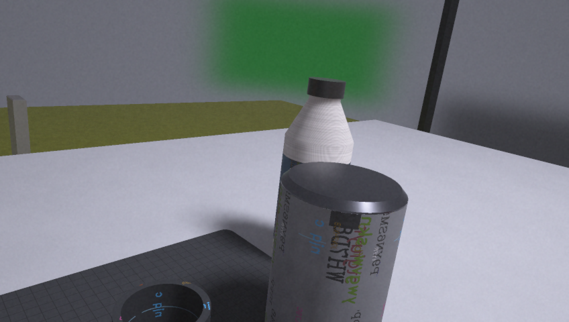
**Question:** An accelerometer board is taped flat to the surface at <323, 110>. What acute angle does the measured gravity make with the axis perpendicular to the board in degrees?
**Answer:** about 63°

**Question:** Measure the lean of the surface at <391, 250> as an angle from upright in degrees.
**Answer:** about 1°

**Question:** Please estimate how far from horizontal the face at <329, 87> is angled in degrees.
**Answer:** about 90°

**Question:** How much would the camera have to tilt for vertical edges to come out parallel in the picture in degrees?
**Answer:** about 17°

